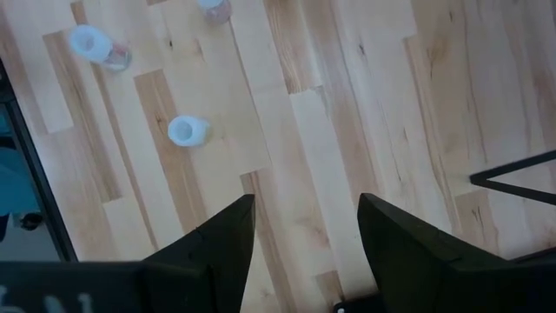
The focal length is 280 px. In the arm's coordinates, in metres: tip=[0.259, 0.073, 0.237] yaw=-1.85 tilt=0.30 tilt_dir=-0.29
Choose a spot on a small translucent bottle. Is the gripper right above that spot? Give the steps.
Small translucent bottle: pixel (91, 43)
Where the gripper would land: (288, 161)
Gap right in the image ≈ -0.203 m
Gap up in the image ≈ 0.125 m
Image right, in the arm's axes = (cos(yaw), sin(yaw)) = (cos(-1.85), sin(-1.85)) = (-0.276, -0.961)
Image up, in the arm's axes = (-sin(yaw), cos(yaw)) = (0.961, -0.276)
Move = gap right × image right + gap up × image up = -0.203 × (-0.276, -0.961) + 0.125 × (0.961, -0.276) = (0.176, 0.161) m
Target = tip + move = (0.259, 0.073) + (0.176, 0.161) = (0.435, 0.234) m
Length of the move = √(0.176² + 0.161²) = 0.239 m
Lined up (within 0.02 m)? 0.239 ≥ 0.02, so no
